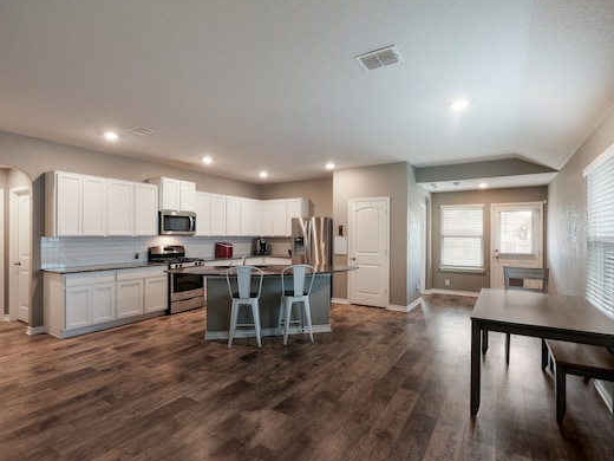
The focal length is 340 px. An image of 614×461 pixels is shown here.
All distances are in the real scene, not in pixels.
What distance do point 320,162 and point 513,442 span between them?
460 centimetres

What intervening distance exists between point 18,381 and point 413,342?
4136mm

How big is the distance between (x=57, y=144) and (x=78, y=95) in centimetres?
207

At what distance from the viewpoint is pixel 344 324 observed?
4982 millimetres

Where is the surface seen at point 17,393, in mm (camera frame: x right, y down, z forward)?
(-2427, 1359, 2685)

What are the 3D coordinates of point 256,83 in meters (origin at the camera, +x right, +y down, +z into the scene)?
(-0.43, -1.24, 2.86)

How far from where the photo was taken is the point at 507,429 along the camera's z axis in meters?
2.33

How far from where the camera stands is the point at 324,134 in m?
4.28

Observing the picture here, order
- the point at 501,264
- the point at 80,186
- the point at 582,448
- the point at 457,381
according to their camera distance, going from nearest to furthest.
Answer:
the point at 582,448 < the point at 457,381 < the point at 80,186 < the point at 501,264

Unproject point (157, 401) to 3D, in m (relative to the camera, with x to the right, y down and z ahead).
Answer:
(-1.19, 1.36, 2.60)

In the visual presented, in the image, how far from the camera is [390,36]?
7.21ft

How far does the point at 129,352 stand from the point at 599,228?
4.89 m

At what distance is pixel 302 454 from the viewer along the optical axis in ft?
6.56

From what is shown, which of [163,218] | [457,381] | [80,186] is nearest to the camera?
[457,381]

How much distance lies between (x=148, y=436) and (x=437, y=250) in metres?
6.95

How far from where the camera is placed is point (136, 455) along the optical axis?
76.7 inches

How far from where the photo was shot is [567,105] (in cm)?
296

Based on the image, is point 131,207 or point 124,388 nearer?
point 124,388

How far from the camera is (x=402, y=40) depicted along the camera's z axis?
226cm

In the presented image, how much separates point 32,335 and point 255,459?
161 inches

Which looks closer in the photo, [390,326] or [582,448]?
[582,448]

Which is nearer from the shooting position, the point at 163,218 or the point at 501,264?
the point at 163,218

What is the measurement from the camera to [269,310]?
445 centimetres
